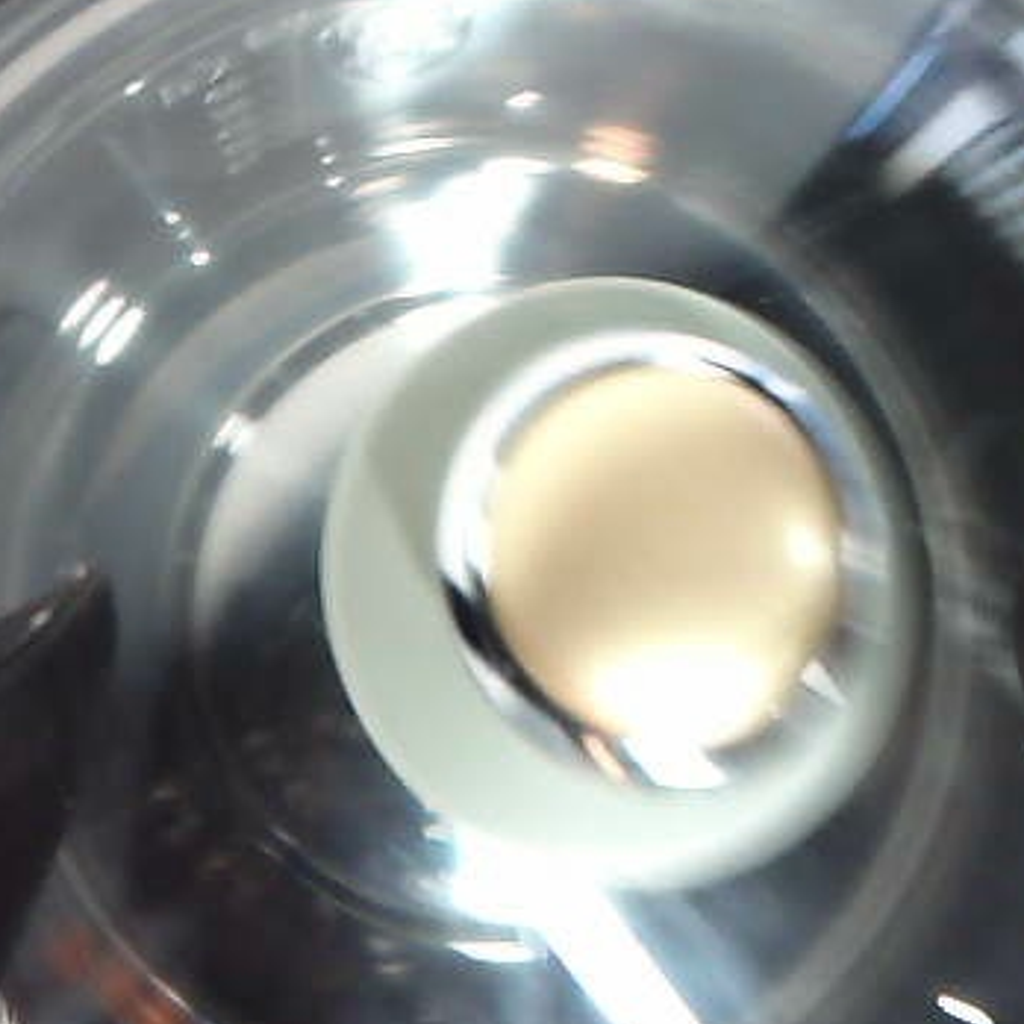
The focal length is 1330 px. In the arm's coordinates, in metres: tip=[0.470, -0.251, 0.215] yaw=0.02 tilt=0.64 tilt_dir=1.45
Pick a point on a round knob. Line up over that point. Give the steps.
Round knob: pixel (660, 575)
Going straight down, the gripper lands at: (561, 615)
Offset right in the image ~ 0.011 m
Offset up in the image ~ 0.004 m
Image right, in the arm's axes = (cos(yaw), sin(yaw)) = (cos(0.02), sin(0.02)) = (1.000, 0.020)
Image up, in the arm's axes = (-sin(yaw), cos(yaw)) = (-0.020, 1.000)
Move = offset right * image right + offset up * image up = 0.011 * (1.000, 0.020) + 0.004 * (-0.020, 1.000) = (0.011, 0.004) m
Goal = tip + move = (0.470, -0.251) + (0.011, 0.004) = (0.481, -0.247) m
Length of the move = sqrt(0.011**2 + 0.004**2) = 0.012 m
Lined up before the move (within 0.02 m)? 0.012 < 0.02, so yes
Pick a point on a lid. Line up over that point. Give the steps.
Lid: pixel (557, 292)
Going straight down, the gripper lands at: (561, 615)
Offset right in the image ~ 0.002 m
Offset up in the image ~ 0.041 m
Image right, in the arm's axes = (cos(yaw), sin(yaw)) = (cos(0.02), sin(0.02)) = (1.000, 0.020)
Image up, in the arm's axes = (-sin(yaw), cos(yaw)) = (-0.020, 1.000)
Move = offset right * image right + offset up * image up = 0.002 * (1.000, 0.020) + 0.041 * (-0.020, 1.000) = (0.001, 0.041) m
Goal = tip + move = (0.470, -0.251) + (0.001, 0.041) = (0.471, -0.210) m
Length of the move = sqrt(0.001**2 + 0.041**2) = 0.041 m
Lined up before the move (within 0.02 m)? 0.041 >= 0.02, so no
